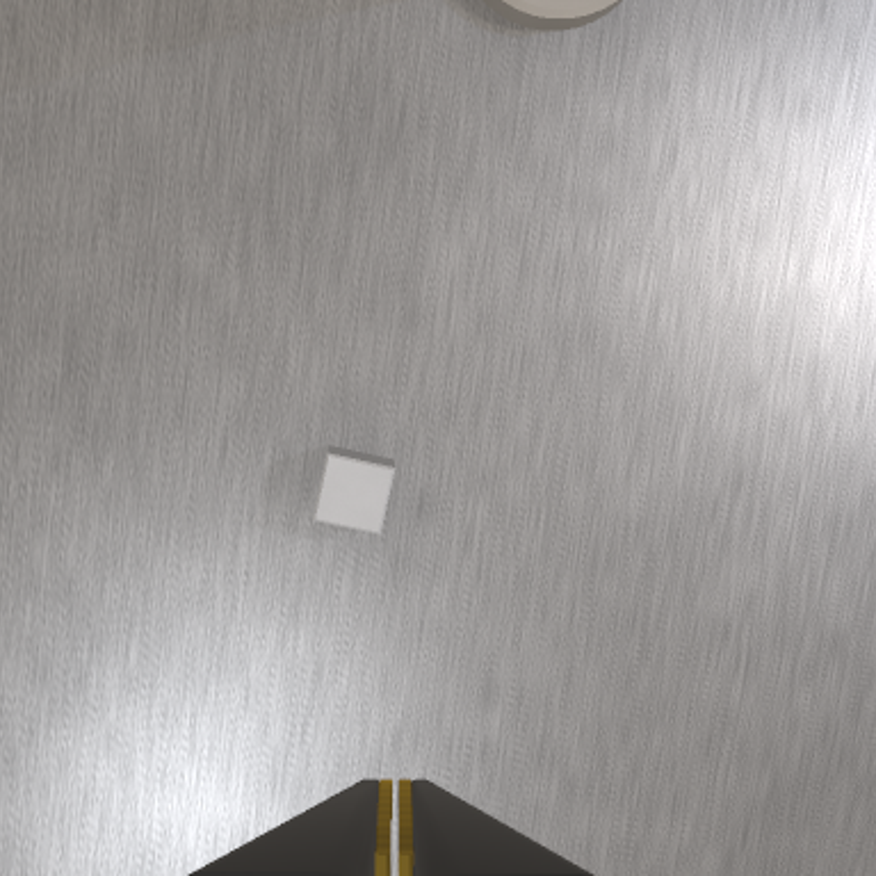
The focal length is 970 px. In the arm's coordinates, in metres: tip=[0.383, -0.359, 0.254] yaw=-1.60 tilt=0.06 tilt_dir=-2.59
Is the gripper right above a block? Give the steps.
Block: at (354, 489)
Spot straight below the gripper: (379, 495)
Gap right in the image ≈ -0.011 m
Gap up in the image ≈ 0.003 m
Image right, in the arm's axes = (cos(yaw), sin(yaw)) = (cos(-1.60), sin(-1.60)) = (-0.029, -1.000)
Image up, in the arm's axes = (-sin(yaw), cos(yaw)) = (1.000, -0.029)
Move = gap right × image right + gap up × image up = -0.011 × (-0.029, -1.000) + 0.003 × (1.000, -0.029) = (0.003, 0.011) m
Target = tip + move = (0.383, -0.359) + (0.003, 0.011) = (0.386, -0.348) m
Length of the move = √(0.003² + 0.011²) = 0.011 m
Lined up (within 0.02 m)? 0.011 < 0.02, so yes
